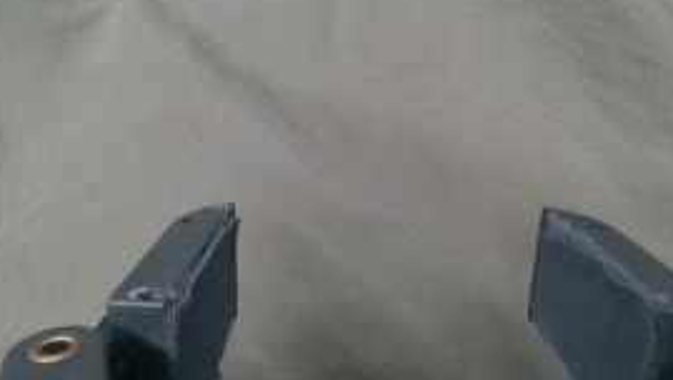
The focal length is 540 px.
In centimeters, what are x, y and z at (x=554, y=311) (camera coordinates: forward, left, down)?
(9.3, -3.7, 2.1)

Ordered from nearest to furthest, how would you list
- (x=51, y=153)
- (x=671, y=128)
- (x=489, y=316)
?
1. (x=489, y=316)
2. (x=671, y=128)
3. (x=51, y=153)

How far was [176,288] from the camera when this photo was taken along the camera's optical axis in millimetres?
70

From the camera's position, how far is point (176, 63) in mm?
198

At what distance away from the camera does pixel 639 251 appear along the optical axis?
80mm

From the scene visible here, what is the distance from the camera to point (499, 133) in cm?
17.2

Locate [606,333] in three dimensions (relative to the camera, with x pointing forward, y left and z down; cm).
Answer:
(7.7, -3.9, 2.1)

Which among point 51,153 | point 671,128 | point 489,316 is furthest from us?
point 51,153

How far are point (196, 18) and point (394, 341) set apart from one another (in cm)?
14.2

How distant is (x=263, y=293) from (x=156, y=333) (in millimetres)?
88

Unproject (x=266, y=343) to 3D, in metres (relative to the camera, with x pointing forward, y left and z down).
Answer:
(0.145, 0.019, 0.042)

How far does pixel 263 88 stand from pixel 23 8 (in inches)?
4.48

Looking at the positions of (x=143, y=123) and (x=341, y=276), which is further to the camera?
(x=143, y=123)

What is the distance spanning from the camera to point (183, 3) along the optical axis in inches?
8.40

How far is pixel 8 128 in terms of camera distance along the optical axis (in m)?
0.20

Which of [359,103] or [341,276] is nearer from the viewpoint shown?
[341,276]

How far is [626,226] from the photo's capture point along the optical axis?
14.9 centimetres

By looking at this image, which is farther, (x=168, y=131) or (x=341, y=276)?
(x=168, y=131)

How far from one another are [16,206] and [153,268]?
13.6 centimetres

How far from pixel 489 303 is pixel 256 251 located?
0.07 meters

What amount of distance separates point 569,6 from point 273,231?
0.12 metres

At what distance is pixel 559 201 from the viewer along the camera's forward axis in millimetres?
156

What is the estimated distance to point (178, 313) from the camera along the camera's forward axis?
6.8 cm
